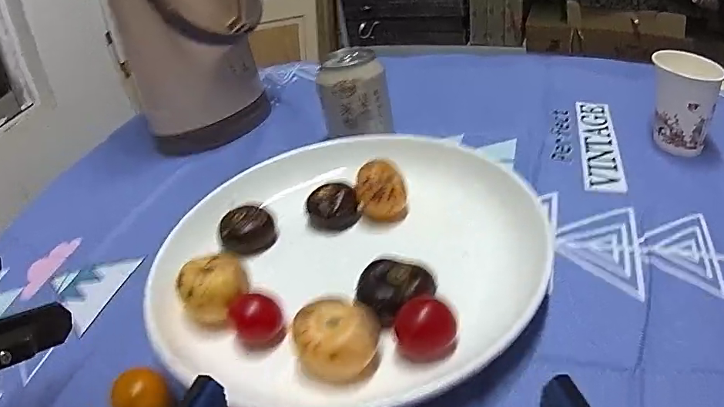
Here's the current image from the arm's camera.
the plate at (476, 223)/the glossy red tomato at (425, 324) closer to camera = The glossy red tomato.
